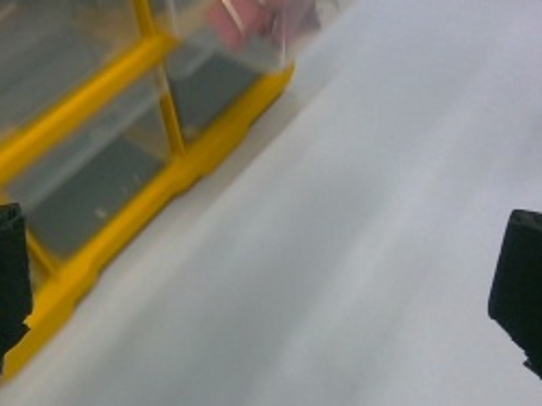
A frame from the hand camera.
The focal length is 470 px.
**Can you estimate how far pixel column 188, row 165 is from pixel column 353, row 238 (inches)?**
4.9 inches

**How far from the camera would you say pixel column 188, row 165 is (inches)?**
13.1 inches

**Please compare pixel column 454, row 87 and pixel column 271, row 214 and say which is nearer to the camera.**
pixel column 271, row 214

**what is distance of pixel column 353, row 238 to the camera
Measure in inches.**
12.5 inches

